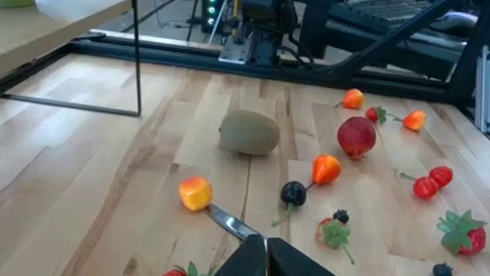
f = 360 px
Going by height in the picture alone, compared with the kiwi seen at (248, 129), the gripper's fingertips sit lower.
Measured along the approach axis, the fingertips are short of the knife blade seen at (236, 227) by 0.20 metres.
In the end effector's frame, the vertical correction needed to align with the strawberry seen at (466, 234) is 0.09 metres down.
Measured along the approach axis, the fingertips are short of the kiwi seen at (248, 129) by 0.32 metres.
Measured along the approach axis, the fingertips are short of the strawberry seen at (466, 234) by 0.19 metres.
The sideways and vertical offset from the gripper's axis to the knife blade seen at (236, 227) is 0.01 metres to the left and 0.09 metres down.
